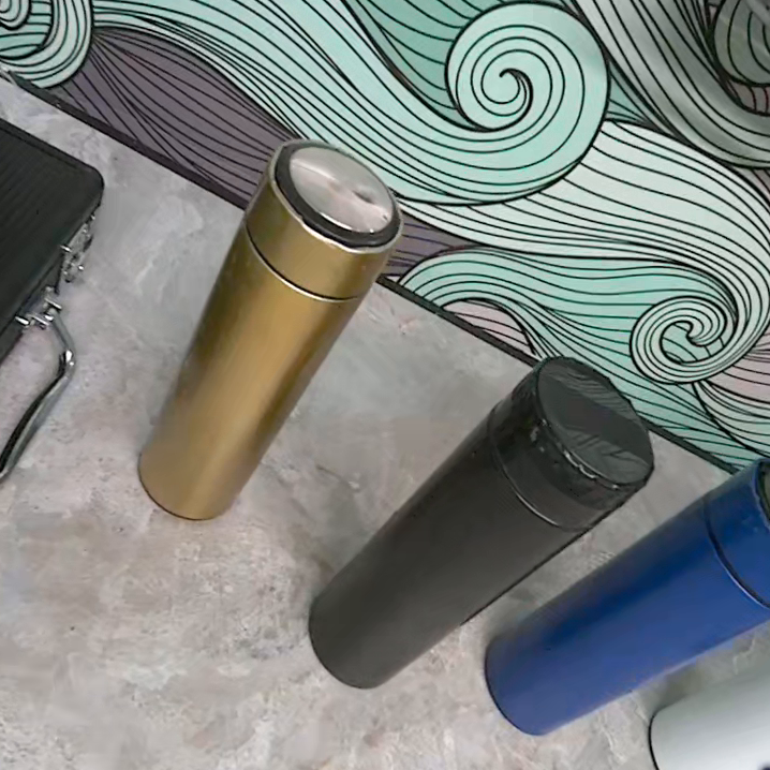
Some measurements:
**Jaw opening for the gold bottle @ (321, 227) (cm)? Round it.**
Around 6 cm, I'd say.

